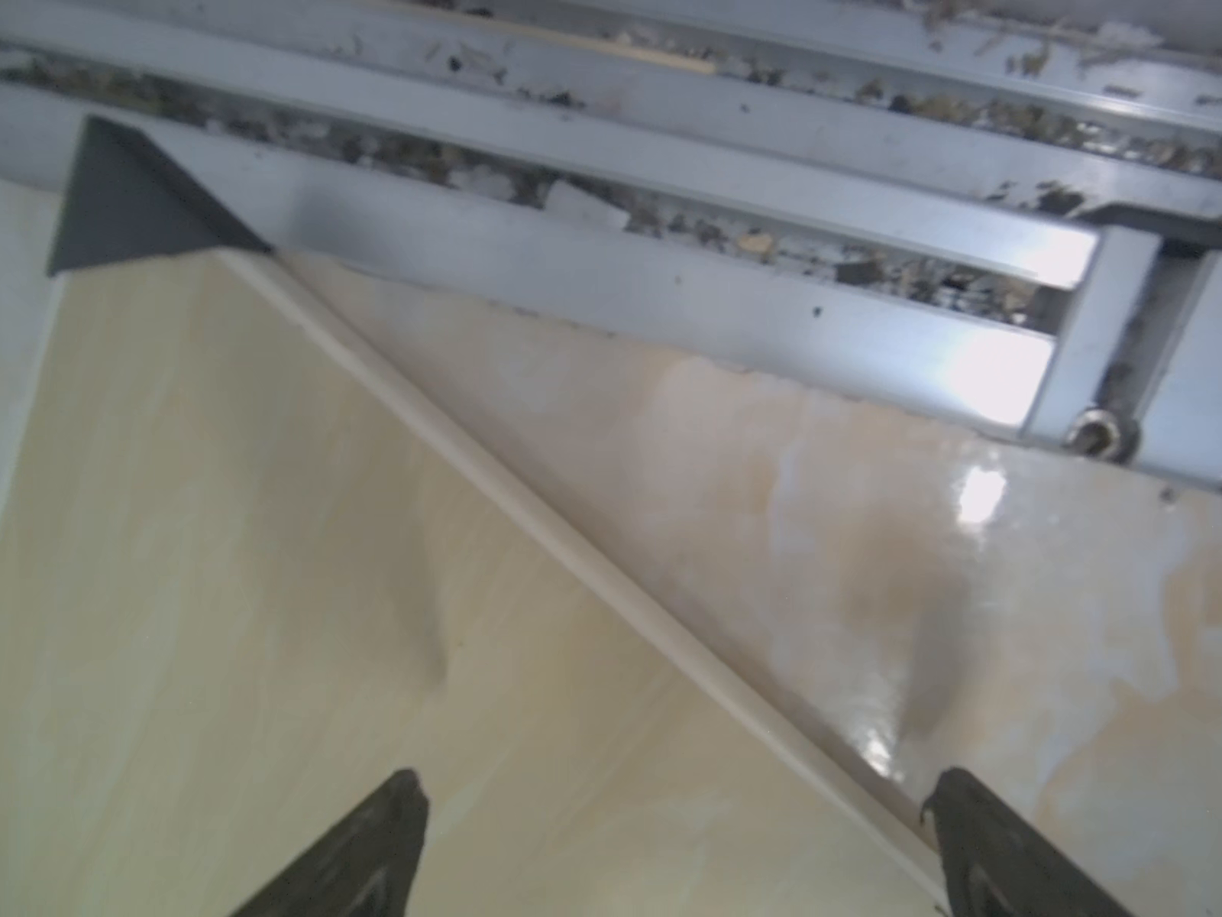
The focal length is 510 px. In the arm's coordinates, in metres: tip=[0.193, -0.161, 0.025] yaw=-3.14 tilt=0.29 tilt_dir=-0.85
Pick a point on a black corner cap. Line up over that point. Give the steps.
Black corner cap: pixel (135, 208)
Spot straight below the gripper: (697, 738)
Gap right in the image ≈ -0.105 m
Gap up in the image ≈ 0.095 m
Image right, in the arm's axes = (cos(yaw), sin(yaw)) = (cos(-3.14), sin(-3.14)) = (-1.000, -0.002)
Image up, in the arm's axes = (-sin(yaw), cos(yaw)) = (0.002, -1.000)
Move = gap right * image right + gap up * image up = -0.105 * (-1.000, -0.002) + 0.095 * (0.002, -1.000) = (0.105, -0.095) m
New position = tip + move = (0.193, -0.161) + (0.105, -0.095) = (0.298, -0.256) m
Length of the move = sqrt(0.105^2 + (-0.095)^2) = 0.142 m
Lined up before the move (within 0.02 m)? 0.142 >= 0.02, so no
